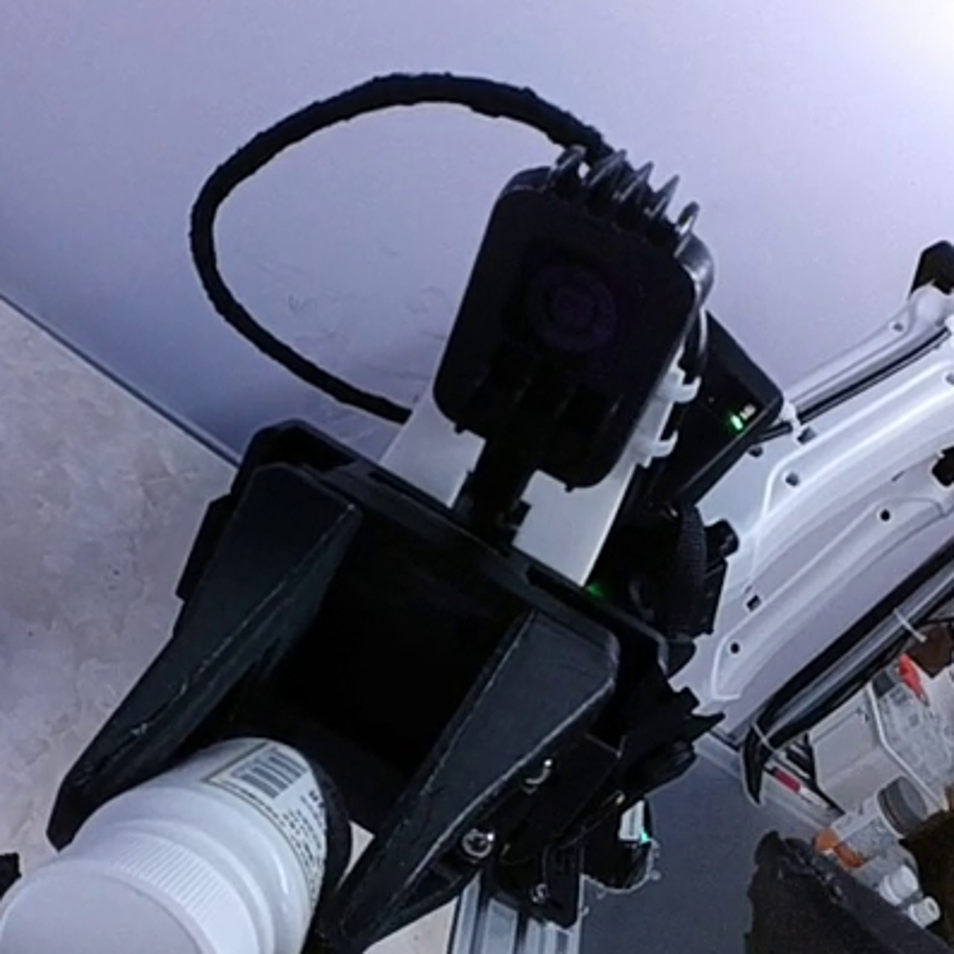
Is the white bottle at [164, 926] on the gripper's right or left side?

left

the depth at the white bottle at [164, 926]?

77 millimetres

